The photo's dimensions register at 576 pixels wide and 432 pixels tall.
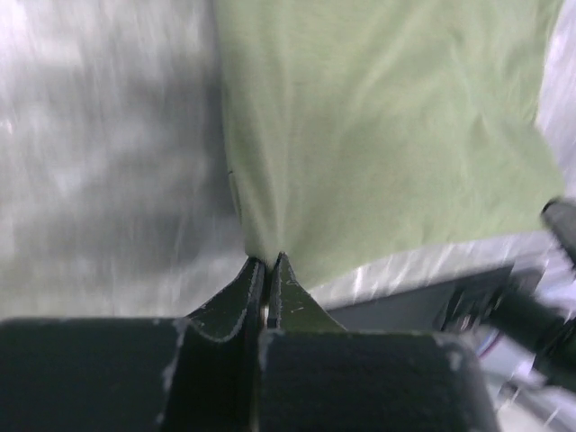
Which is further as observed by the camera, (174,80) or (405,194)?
(405,194)

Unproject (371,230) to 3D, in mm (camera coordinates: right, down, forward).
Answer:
(57, 8, 236)

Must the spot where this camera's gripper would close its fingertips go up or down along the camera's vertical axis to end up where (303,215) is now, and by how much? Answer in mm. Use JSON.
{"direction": "up", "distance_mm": 19}

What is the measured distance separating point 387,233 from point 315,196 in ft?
0.25

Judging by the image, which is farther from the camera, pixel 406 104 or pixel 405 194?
pixel 405 194

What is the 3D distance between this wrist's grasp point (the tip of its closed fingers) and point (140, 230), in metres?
0.06

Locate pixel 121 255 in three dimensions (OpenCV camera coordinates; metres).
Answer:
(-0.075, 0.017, 0.159)

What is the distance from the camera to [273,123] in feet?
0.55

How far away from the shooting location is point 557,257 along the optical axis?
19.45 inches

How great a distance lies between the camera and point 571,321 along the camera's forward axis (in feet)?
1.13

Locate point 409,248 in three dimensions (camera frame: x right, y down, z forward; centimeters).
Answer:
(9.7, 2.4, 27.8)

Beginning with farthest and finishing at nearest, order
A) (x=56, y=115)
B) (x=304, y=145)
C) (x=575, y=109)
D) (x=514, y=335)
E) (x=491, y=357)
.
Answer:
(x=491, y=357) → (x=514, y=335) → (x=575, y=109) → (x=304, y=145) → (x=56, y=115)

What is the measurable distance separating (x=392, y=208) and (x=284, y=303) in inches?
6.72

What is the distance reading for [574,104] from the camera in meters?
0.33

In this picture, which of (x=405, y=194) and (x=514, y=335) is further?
(x=514, y=335)

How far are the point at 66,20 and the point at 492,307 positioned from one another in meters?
0.45

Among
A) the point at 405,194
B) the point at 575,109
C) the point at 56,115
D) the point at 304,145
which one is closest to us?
the point at 56,115

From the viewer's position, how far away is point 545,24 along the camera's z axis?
0.25 m

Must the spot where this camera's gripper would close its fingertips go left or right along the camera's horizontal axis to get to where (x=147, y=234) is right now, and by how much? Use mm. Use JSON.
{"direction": "left", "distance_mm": 58}

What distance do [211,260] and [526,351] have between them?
36.0 cm

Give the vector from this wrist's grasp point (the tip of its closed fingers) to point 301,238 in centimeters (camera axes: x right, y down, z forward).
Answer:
(1.5, -0.6, 5.5)

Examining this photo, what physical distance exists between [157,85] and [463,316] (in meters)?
0.38

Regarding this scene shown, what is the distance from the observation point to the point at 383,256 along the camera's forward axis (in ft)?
0.86

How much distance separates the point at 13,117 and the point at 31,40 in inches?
1.02

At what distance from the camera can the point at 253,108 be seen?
0.16 metres

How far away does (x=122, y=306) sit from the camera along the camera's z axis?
0.17 m

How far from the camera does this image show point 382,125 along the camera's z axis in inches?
8.23
